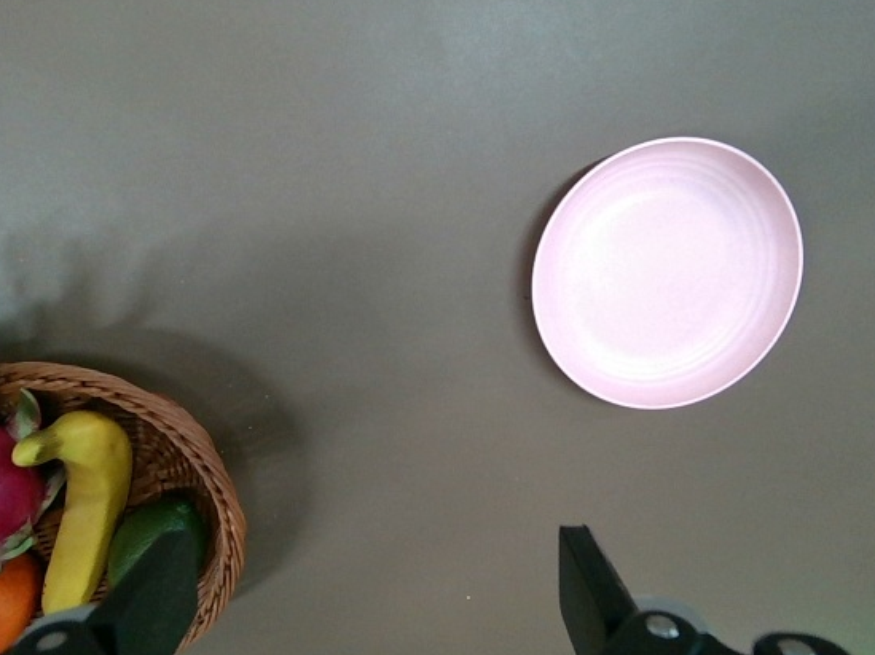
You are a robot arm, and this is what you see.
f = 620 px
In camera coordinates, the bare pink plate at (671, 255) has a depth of 0.45 metres.
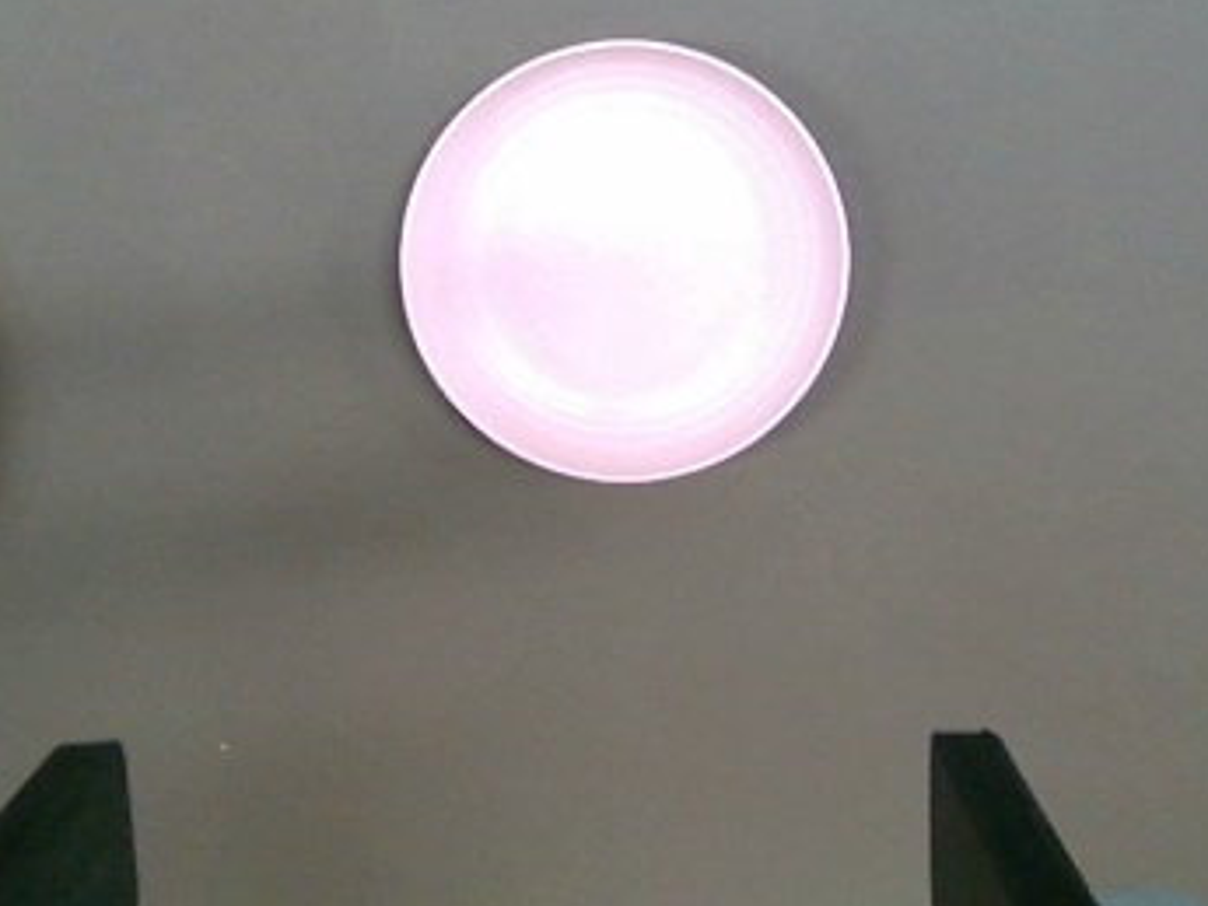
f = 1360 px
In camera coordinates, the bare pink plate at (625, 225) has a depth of 0.61 metres.
